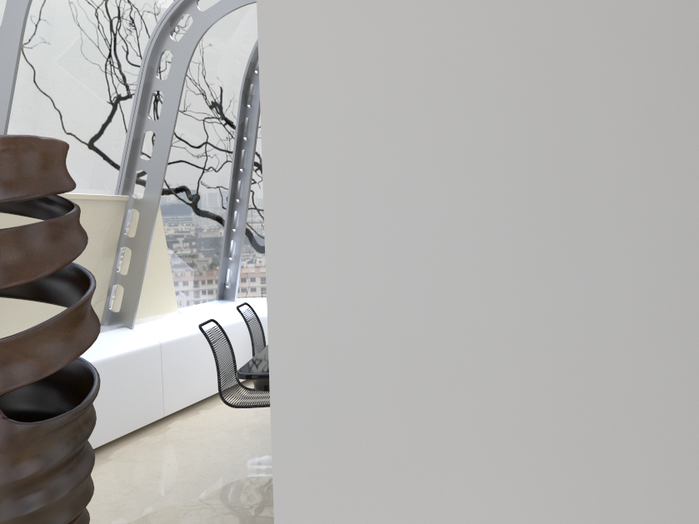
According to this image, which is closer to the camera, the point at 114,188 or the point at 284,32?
the point at 284,32

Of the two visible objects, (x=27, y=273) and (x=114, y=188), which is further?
(x=114, y=188)

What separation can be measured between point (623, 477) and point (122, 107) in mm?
5491

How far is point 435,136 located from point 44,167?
8.84ft

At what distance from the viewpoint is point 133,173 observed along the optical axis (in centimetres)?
558

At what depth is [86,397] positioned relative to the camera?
279cm

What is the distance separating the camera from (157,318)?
6.17 meters

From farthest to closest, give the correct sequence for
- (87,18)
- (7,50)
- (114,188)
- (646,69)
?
(114,188)
(87,18)
(7,50)
(646,69)

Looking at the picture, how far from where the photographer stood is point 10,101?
399 centimetres

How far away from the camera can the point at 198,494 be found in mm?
4119

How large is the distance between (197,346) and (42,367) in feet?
11.4

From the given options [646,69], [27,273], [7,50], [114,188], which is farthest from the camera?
[114,188]

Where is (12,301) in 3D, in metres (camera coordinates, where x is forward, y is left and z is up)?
(4.75, 2.13, -0.25)

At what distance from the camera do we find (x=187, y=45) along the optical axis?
537cm

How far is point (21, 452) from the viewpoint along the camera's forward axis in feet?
8.70

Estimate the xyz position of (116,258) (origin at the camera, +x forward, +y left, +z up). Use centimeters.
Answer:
(567, 177, 2)

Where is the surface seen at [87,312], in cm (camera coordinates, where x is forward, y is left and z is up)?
(281, 99, -19)

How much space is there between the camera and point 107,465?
4.68 m

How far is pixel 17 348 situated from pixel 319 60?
2620 millimetres

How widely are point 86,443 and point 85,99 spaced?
2.82 metres

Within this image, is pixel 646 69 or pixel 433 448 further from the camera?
pixel 433 448

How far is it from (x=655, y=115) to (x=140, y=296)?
613cm

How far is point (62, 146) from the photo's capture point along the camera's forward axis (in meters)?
2.78
